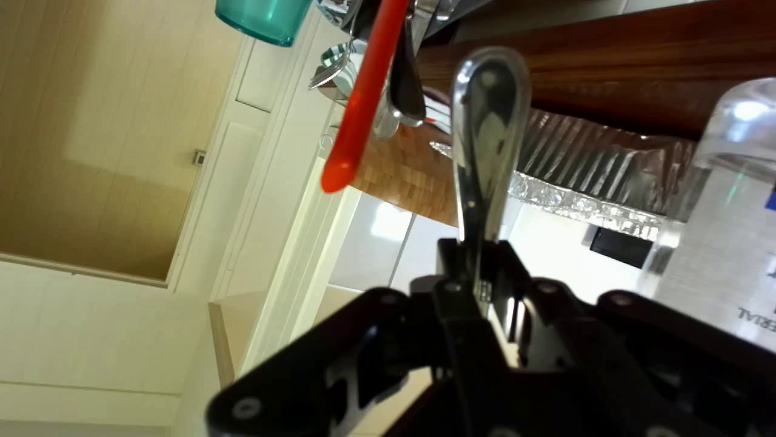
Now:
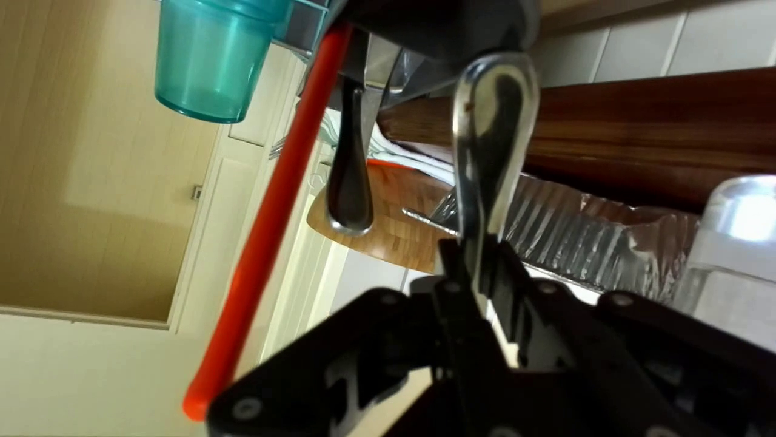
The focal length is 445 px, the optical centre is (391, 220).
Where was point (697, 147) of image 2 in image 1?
[709, 61]
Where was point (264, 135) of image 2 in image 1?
[270, 100]
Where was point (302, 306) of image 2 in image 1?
[307, 263]
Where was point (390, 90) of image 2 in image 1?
[437, 16]
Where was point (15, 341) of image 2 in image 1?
[16, 289]
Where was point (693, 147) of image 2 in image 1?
[705, 62]
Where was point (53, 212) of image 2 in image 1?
[54, 167]
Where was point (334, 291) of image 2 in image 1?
[339, 249]
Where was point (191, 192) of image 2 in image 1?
[193, 157]
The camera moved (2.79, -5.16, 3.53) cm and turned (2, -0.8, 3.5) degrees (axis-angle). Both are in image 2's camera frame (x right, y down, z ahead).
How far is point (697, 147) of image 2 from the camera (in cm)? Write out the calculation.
Match in image 1: (709, 61)
Lens distortion: small
With the camera's turn undone = (709, 61) rotated by (-2, 0.8, -3.5) degrees = (705, 58)
Disparity in y = 58 - 147 = -89 px
Pixels from centre = 58 - 220 = -162 px
Depth = (focal length * move down - pixels from centre * move ahead) / disparity = (445 * (-5.16) - (-162) * 3.53) / (-89) = (-2296.2 - (-571.86)) / (-89) = -1724.34 / (-89) = 19.4 cm
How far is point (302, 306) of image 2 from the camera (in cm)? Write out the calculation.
Match in image 1: (307, 263)
Lens distortion: small
With the camera's turn undone = (307, 263) rotated by (-2, 0.8, -3.5) degrees = (316, 283)
Disparity in y = 283 - 306 = -23 px
Pixels from centre = 283 - 220 = 63 px
Depth = (focal length * move down - pixels from centre * move ahead) / disparity = (445 * (-5.16) - 63 * 3.53) / (-23) = (-2296.2 - 222.39) / (-23) = -2518.59 / (-23) = 109.5 cm
